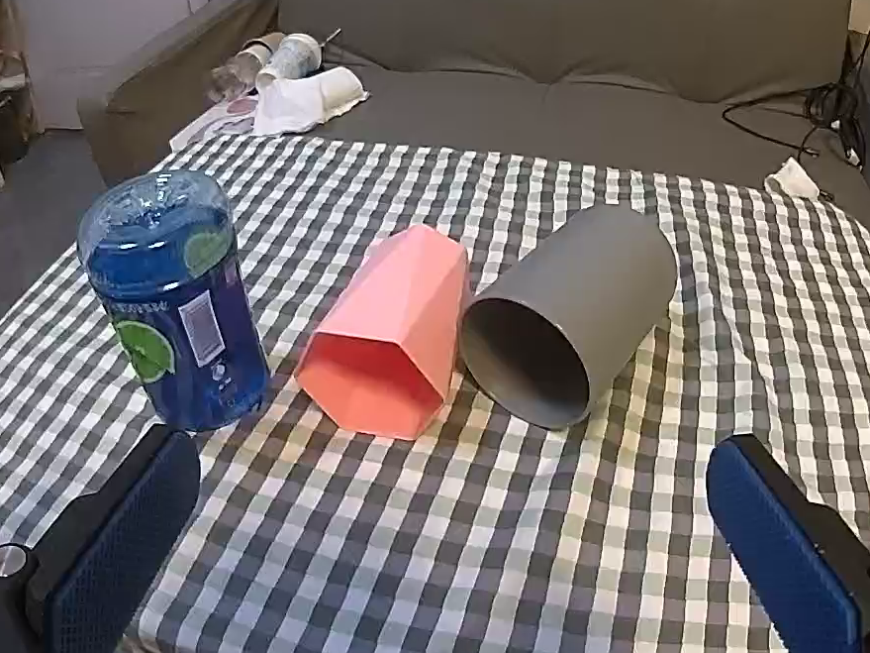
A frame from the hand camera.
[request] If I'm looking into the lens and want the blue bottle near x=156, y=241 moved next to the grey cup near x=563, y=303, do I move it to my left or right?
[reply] left
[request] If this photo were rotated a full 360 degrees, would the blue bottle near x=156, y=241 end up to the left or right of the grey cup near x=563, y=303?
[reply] left
